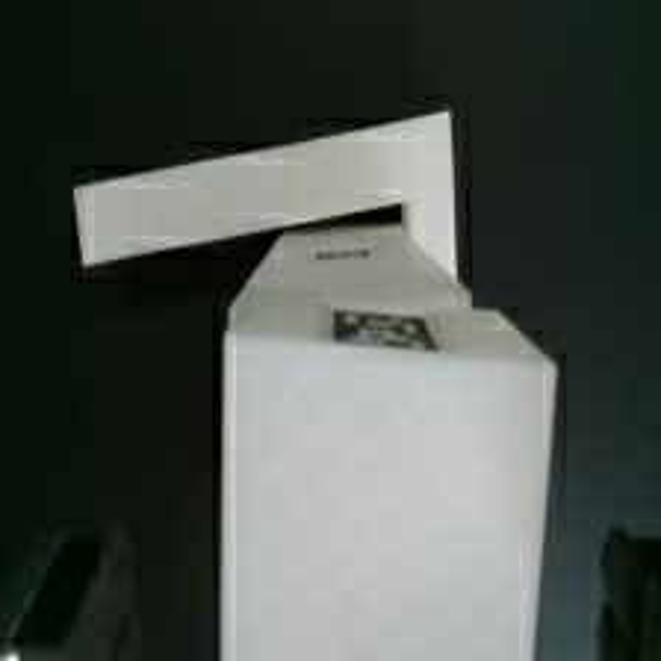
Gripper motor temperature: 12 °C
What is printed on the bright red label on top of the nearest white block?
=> The label isn't red; it has a black and white square-patterned marker on it.
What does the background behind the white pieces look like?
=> It is a plain, dark, nearly black surface.
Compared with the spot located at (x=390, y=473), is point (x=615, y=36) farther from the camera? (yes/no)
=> Yes.
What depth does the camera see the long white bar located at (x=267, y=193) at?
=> 21.2cm.
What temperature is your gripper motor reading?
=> My gripper motor is reading 12 °C.
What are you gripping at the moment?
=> Nothing that can be seen.
